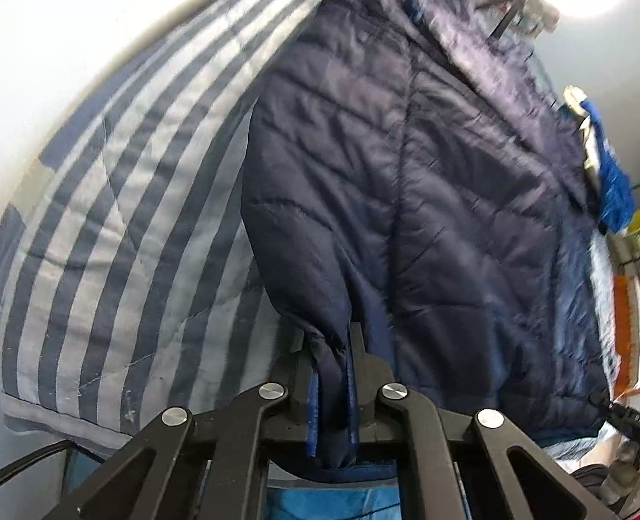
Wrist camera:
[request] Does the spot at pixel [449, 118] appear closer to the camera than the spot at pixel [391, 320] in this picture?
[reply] No
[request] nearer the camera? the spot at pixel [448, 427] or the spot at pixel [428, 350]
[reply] spot at pixel [448, 427]
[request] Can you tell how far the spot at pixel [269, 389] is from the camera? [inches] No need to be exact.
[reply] 3
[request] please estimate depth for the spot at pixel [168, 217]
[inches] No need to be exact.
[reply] 5
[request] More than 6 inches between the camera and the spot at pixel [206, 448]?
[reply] No
